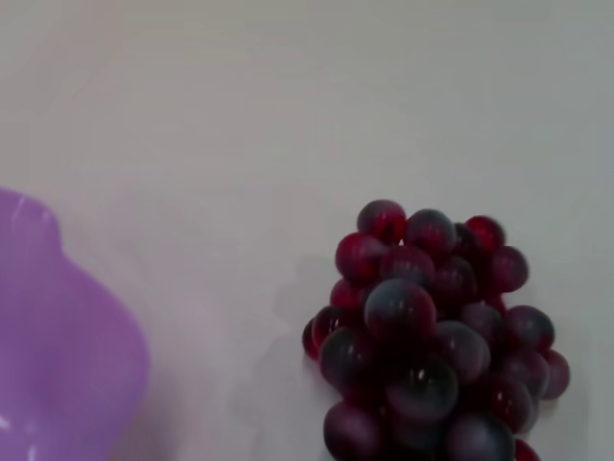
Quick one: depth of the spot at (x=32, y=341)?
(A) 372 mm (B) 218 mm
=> B
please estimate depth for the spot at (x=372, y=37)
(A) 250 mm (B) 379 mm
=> B
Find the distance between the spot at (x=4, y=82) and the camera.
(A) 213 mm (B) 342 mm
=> B
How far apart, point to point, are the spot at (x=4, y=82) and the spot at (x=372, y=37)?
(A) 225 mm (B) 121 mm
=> A
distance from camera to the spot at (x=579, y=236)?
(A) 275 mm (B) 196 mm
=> A
